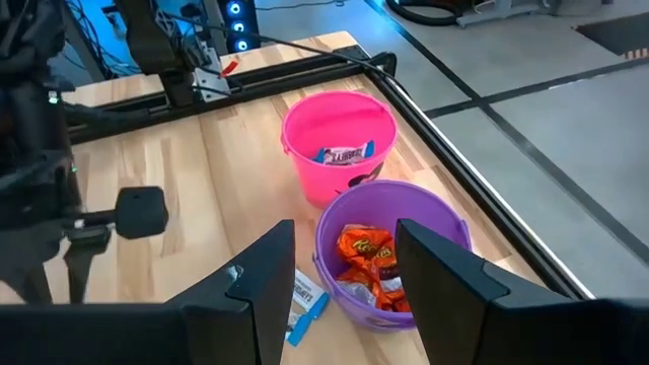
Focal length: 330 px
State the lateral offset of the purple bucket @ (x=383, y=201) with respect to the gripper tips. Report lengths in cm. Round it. About 6 centimeters to the right.
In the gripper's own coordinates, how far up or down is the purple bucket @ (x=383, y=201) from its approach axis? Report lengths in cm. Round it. You'd move 10 centimeters down.
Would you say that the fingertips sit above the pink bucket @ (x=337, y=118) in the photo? No.
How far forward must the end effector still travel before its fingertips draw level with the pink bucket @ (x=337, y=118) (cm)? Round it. 40 centimeters.
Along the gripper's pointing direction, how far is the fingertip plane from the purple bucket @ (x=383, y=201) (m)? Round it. I'd say 0.25 meters.
